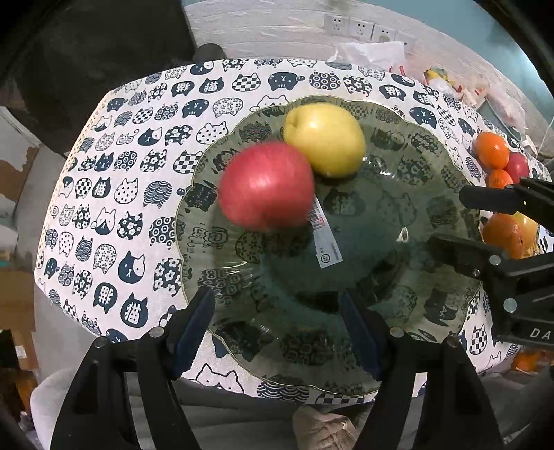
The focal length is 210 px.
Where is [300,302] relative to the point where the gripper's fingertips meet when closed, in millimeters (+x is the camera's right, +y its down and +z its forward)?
(20, 21, 35)

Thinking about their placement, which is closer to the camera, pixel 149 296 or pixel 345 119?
pixel 345 119

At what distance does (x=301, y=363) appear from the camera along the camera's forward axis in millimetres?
139

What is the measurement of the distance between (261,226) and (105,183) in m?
0.243

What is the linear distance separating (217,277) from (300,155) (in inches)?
4.72

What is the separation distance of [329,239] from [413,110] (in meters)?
0.212

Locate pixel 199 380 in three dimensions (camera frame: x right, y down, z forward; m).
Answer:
(-0.064, 0.123, 0.137)

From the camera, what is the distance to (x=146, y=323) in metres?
0.154

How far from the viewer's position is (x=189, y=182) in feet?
0.716

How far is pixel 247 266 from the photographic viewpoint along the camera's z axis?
18.0cm

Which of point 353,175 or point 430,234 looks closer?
point 430,234

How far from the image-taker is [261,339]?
15.0 centimetres

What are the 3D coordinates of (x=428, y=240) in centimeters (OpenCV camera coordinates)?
(14.2, 0.7, 16.1)

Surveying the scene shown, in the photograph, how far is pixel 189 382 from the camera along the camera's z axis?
0.138 meters

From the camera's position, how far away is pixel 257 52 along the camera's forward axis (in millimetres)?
608

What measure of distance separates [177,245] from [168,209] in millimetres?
84

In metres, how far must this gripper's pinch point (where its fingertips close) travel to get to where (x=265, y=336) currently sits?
0.051

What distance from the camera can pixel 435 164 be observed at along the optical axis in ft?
0.563

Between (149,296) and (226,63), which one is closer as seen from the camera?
(149,296)

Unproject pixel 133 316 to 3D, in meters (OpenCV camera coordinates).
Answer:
(-0.134, 0.079, 0.157)

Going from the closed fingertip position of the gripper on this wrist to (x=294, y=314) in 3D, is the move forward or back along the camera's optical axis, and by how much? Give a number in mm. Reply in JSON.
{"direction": "forward", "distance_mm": 31}

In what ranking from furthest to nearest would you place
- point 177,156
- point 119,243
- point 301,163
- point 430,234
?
point 177,156 → point 119,243 → point 430,234 → point 301,163

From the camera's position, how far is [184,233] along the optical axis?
171mm

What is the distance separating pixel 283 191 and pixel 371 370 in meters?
0.110

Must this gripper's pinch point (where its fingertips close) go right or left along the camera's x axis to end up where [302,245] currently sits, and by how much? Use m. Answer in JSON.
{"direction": "right", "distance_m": 0.023}

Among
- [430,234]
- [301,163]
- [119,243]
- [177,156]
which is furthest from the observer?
[177,156]

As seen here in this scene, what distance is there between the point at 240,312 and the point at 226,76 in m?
0.306
